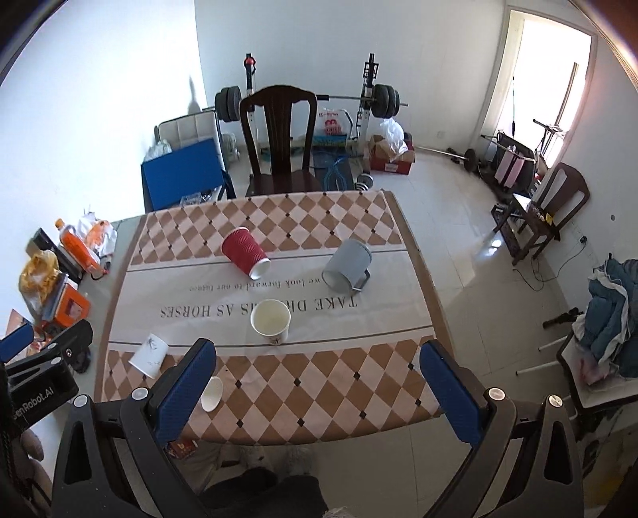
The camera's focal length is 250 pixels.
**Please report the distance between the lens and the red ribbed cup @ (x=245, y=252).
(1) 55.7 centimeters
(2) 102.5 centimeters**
(1) 55.7 centimeters

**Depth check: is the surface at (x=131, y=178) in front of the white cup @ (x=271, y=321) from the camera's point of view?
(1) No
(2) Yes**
(1) No

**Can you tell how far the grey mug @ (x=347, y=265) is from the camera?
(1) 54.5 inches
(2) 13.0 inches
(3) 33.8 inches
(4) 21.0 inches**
(4) 21.0 inches

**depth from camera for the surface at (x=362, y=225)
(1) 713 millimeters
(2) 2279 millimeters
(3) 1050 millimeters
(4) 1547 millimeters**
(1) 713 millimeters

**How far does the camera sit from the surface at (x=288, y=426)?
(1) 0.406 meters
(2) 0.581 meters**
(1) 0.406 meters

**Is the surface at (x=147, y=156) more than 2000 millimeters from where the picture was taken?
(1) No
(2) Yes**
(1) No

